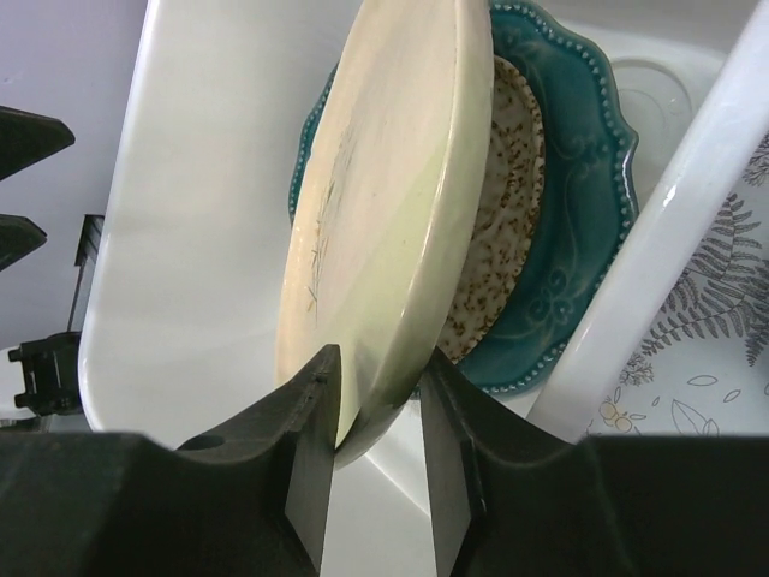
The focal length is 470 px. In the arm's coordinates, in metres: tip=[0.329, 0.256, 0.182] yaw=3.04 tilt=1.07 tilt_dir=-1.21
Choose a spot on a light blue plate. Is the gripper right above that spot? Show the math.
Light blue plate: at (589, 213)
Going straight down, the gripper lands at: (459, 345)
Gap right in the picture ≈ 0.038 m
Gap up in the picture ≈ 0.054 m
Picture right, in the arm's axes = (cos(yaw), sin(yaw)) = (cos(3.04), sin(3.04)) = (-0.995, 0.101)
Picture up, in the arm's axes = (-sin(yaw), cos(yaw)) = (-0.101, -0.995)
Move = gap right × picture right + gap up × picture up = 0.038 × (-0.995, 0.101) + 0.054 × (-0.101, -0.995) = (-0.043, -0.050) m
Goal = tip + move = (0.329, 0.256) + (-0.043, -0.050) = (0.286, 0.206) m
Length of the move = √((-0.043)² + (-0.050)²) = 0.066 m
Lined up (within 0.02 m)? 0.066 ≥ 0.02, so no
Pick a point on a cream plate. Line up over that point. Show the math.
Cream plate: at (513, 183)
Going straight down, the gripper lands at: (459, 345)
Gap right in the picture ≈ 0.021 m
Gap up in the picture ≈ 0.062 m
Picture right, in the arm's axes = (cos(yaw), sin(yaw)) = (cos(3.04), sin(3.04)) = (-0.995, 0.101)
Picture up, in the arm's axes = (-sin(yaw), cos(yaw)) = (-0.101, -0.995)
Move = gap right × picture right + gap up × picture up = 0.021 × (-0.995, 0.101) + 0.062 × (-0.101, -0.995) = (-0.027, -0.060) m
Goal = tip + move = (0.329, 0.256) + (-0.027, -0.060) = (0.302, 0.196) m
Length of the move = √((-0.027)² + (-0.060)²) = 0.066 m
Lined up before moving (within 0.02 m)? 0.066 ≥ 0.02, so no
